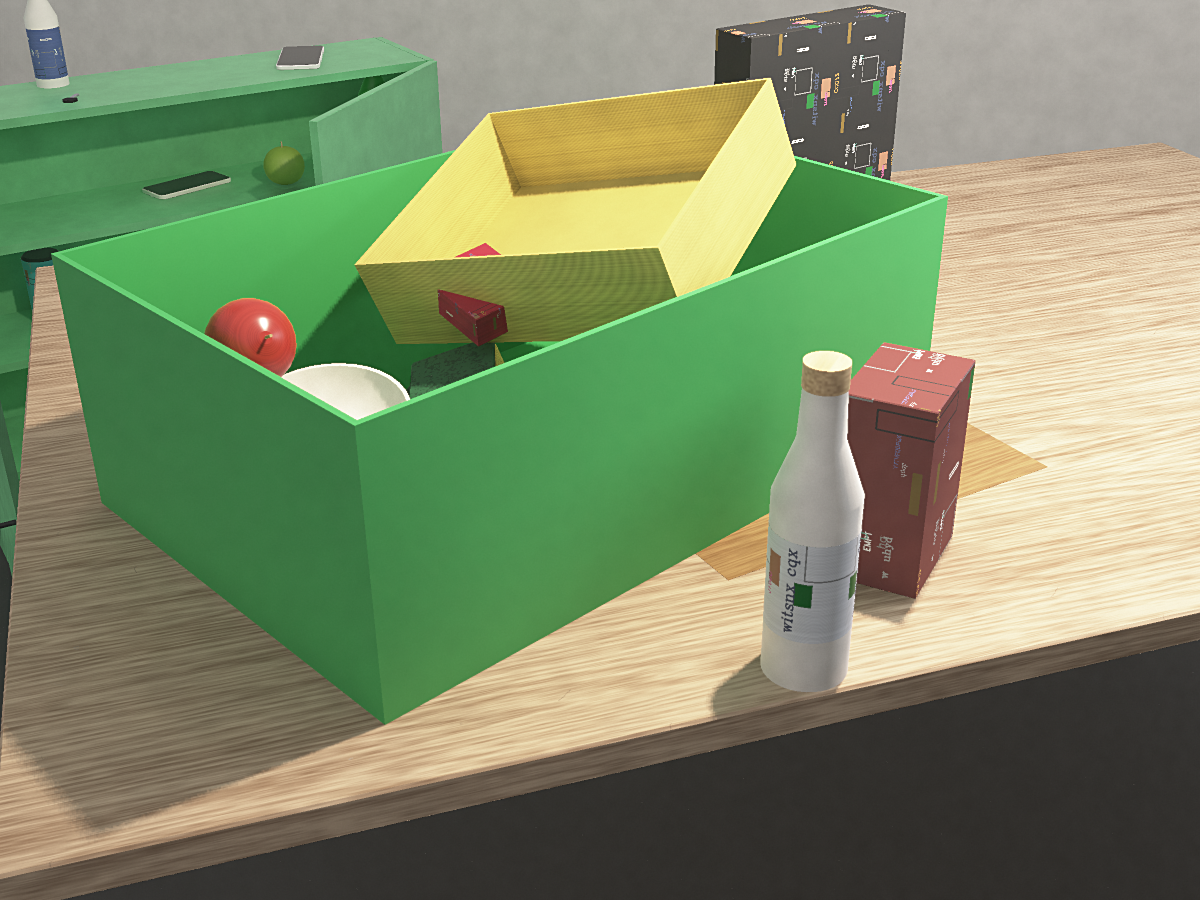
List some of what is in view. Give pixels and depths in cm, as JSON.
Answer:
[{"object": "bottle", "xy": [814, 538], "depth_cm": 88.3}, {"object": "box", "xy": [907, 460], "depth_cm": 98.9}]

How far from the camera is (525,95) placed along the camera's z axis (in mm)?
3712

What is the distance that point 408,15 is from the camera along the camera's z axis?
3.682 metres

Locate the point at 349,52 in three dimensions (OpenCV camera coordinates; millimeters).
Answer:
(-461, -731, 2570)

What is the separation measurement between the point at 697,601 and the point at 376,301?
37.3 centimetres

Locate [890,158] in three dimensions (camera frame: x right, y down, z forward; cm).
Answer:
(30.3, -30.4, 145.6)

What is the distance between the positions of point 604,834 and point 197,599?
1030mm

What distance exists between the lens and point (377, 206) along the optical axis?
1.255 metres

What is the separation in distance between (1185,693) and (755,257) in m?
1.278

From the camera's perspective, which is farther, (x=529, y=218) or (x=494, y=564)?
(x=529, y=218)

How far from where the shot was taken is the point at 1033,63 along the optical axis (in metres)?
3.388

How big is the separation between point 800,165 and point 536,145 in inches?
9.58

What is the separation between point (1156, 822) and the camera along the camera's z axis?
1.945m

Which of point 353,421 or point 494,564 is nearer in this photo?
point 353,421

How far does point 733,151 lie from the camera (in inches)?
42.90

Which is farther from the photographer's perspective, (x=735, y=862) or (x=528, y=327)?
(x=735, y=862)

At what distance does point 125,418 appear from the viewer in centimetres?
106.6

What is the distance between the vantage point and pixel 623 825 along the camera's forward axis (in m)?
1.946
